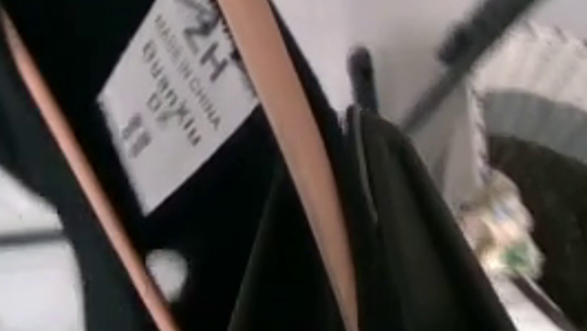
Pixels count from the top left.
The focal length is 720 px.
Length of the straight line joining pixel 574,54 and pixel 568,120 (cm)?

About 16.3 cm

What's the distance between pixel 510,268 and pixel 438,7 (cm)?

About 71.8 cm

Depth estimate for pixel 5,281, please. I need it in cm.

About 110.6 cm

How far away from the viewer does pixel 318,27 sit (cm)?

About 127.9 cm

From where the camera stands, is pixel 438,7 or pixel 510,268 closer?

Pixel 510,268

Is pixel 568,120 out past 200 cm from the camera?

No

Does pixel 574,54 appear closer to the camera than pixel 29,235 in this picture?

Yes

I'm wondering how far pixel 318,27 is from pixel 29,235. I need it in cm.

About 60.4 cm

